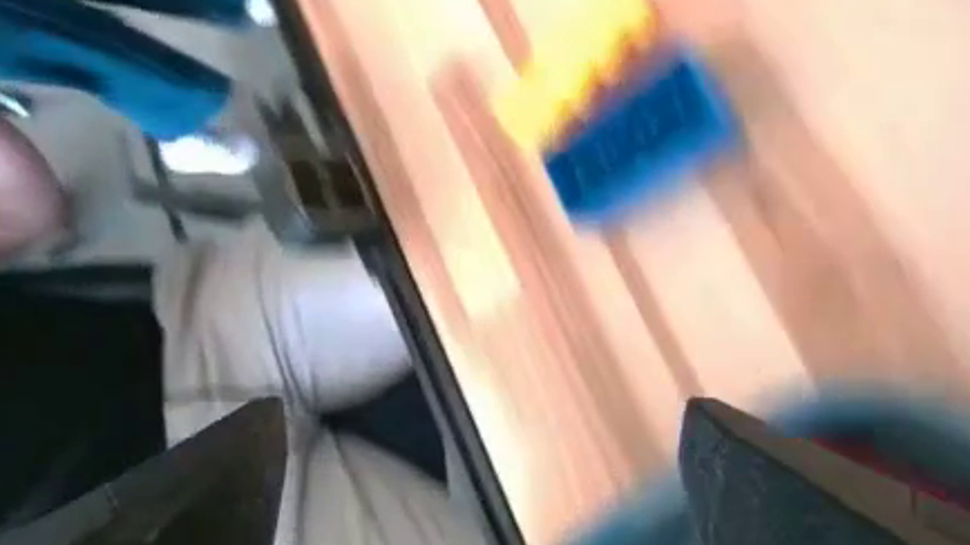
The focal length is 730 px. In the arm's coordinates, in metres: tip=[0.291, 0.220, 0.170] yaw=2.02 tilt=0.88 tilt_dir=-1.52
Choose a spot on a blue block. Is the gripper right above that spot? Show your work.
Blue block: at (664, 128)
Spot straight below the gripper: (867, 349)
Gap right in the image ≈ -0.055 m
Gap up in the image ≈ 0.072 m
Image right, in the arm's axes = (cos(yaw), sin(yaw)) = (cos(2.02), sin(2.02)) = (-0.434, 0.901)
Image up, in the arm's axes = (-sin(yaw), cos(yaw)) = (-0.901, -0.434)
Move = gap right × image right + gap up × image up = -0.055 × (-0.434, 0.901) + 0.072 × (-0.901, -0.434) = (-0.041, -0.081) m
Target = tip + move = (0.291, 0.220) + (-0.041, -0.081) = (0.250, 0.139) m
Length of the move = √((-0.041)² + (-0.081)²) = 0.091 m
Lined up (within 0.02 m)? 0.091 ≥ 0.02, so no
